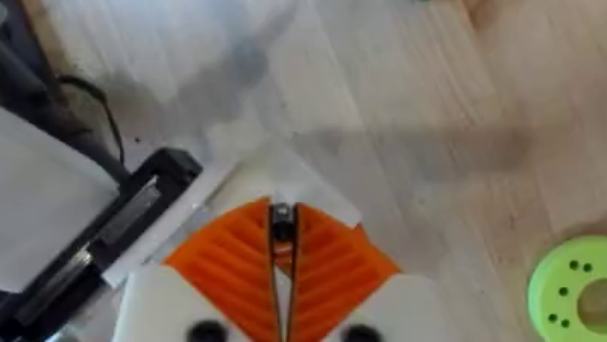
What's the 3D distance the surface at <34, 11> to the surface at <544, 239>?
About 39.8 centimeters.

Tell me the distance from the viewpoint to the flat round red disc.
I can't answer that: there isn't a flat round red disc in the photo.

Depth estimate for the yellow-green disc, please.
That's 39.0 centimeters.

